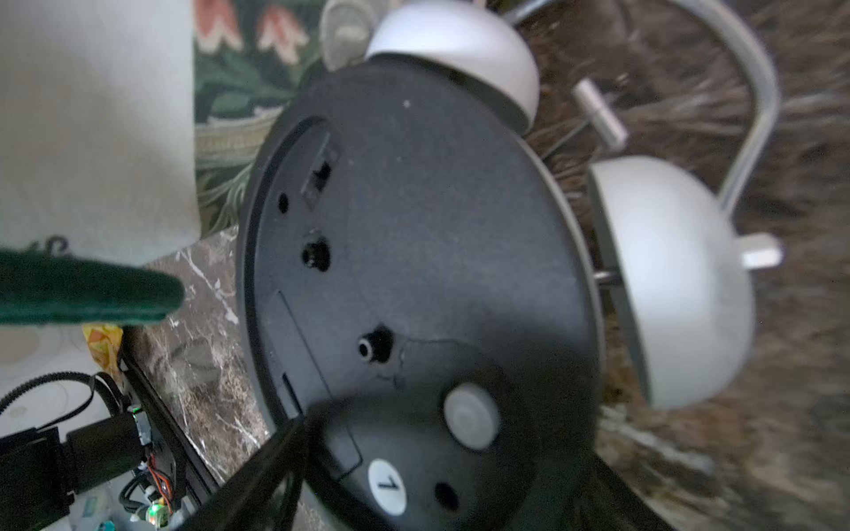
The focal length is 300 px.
Query: How far should the fingers shift up or down, in the wrist frame, to be in line with the dark green strap at <83, 294>?
Result: up 5.0 centimetres
Query: Tell me the sideways distance I'd have to cover to line up with the dark green strap at <83, 294>.
Result: left 8.3 centimetres
Query: How far away does the dark green strap at <83, 294> sit from the point where this was shot?
Result: 7.2 centimetres
